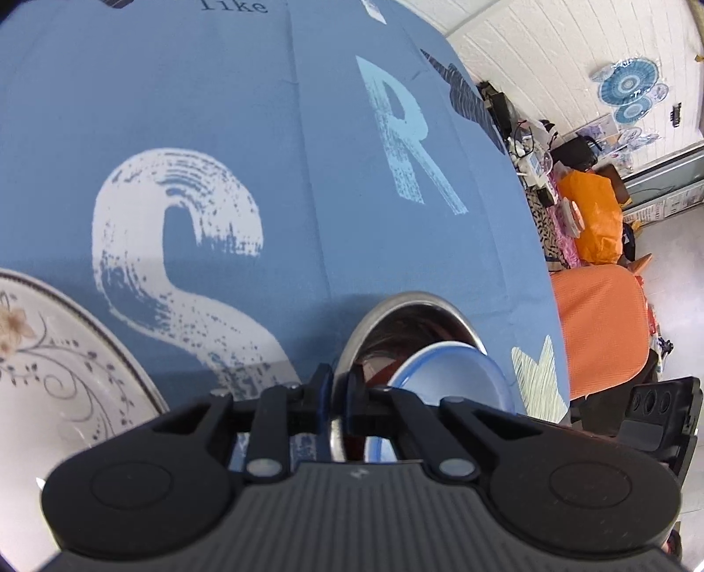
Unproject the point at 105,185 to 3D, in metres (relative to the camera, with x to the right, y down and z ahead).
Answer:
(-0.143, -0.059, 0.134)

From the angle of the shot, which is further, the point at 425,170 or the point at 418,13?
the point at 418,13

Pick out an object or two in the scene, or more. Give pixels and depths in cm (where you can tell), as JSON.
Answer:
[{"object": "blue tablecloth", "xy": [264, 110], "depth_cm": 21.7}, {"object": "orange bag", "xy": [594, 220], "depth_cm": 104.1}, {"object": "smaller bowl", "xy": [453, 374], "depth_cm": 17.5}, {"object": "orange chair", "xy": [603, 326], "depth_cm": 77.4}, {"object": "white plate", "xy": [66, 365]}, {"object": "steel bowl", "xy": [414, 304], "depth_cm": 18.1}]

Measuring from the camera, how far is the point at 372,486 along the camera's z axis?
54 millimetres

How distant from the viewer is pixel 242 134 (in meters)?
0.200

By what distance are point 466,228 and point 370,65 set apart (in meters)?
0.234

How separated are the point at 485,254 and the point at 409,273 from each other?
14.5 centimetres

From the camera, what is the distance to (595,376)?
0.778 meters

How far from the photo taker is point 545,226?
0.851 m

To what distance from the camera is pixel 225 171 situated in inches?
7.33

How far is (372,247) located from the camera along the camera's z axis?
24.9 cm

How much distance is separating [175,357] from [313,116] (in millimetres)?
216

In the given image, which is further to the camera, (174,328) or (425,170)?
(425,170)

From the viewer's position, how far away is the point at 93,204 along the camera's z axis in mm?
128

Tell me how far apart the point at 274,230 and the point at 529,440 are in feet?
0.591

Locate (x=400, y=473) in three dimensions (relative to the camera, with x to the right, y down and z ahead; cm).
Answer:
(0.7, 3.6, 5.8)

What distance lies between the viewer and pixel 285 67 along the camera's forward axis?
24.3 cm

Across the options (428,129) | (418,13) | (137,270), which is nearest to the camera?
(137,270)
